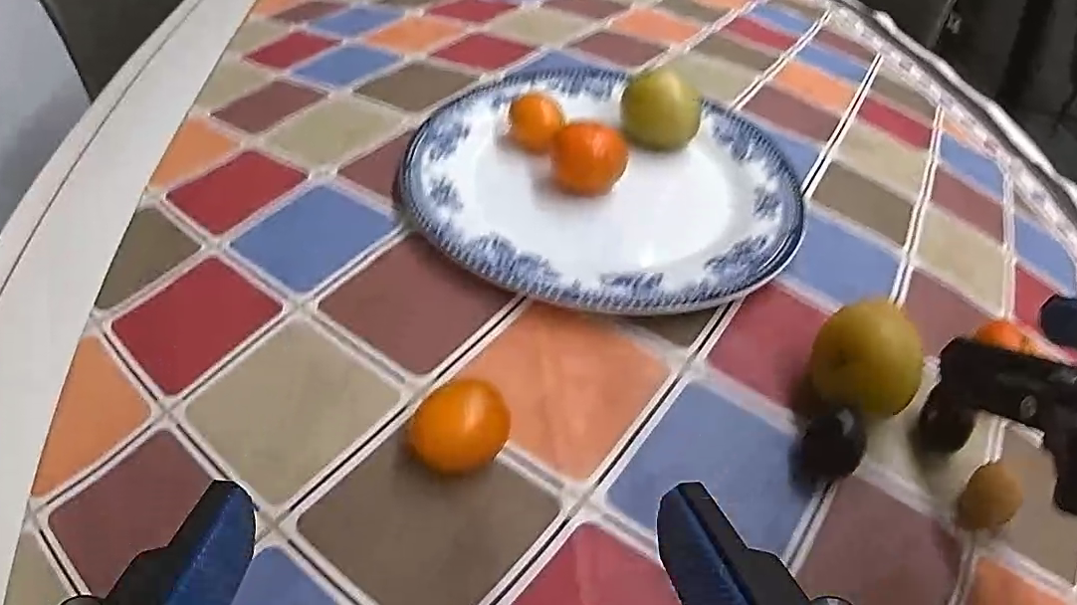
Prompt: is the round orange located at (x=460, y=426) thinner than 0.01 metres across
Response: no

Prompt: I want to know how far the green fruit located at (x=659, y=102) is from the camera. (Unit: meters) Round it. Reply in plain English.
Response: Looks like 0.32 metres.

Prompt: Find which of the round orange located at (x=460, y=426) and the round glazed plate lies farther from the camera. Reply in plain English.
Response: The round glazed plate, it's more distant.

